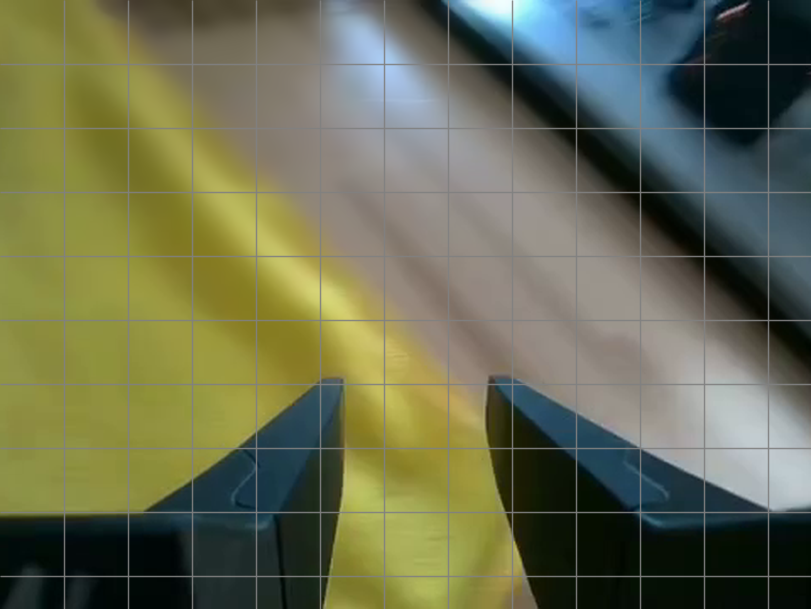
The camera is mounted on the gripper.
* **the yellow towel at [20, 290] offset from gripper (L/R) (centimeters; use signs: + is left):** 12
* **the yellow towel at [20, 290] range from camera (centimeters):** 17
